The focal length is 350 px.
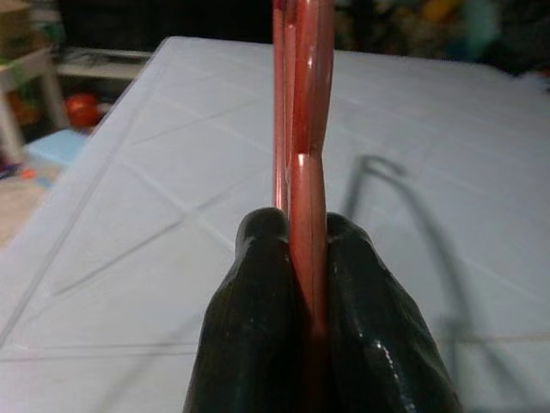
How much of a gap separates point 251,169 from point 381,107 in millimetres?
263

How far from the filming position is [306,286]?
6.9cm

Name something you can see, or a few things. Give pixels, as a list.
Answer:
- hanger [302,128]

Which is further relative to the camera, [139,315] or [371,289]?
[139,315]

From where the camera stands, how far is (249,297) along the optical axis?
6.0 cm

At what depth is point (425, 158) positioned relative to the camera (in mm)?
342

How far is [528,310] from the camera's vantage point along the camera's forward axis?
194 mm

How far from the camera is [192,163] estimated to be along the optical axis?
0.28m

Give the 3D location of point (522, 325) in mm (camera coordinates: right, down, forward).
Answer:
(129, 64, 185)

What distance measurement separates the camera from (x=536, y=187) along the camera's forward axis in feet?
1.06

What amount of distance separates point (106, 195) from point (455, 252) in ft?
0.76

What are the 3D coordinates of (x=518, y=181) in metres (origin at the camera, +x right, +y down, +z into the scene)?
(0.224, -0.022, 0.326)

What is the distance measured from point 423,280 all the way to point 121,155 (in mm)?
237

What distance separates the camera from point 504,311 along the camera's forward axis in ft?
0.63

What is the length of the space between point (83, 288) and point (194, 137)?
189mm

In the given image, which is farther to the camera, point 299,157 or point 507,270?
point 507,270

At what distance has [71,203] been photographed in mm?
216

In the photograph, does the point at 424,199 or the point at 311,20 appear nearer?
the point at 311,20
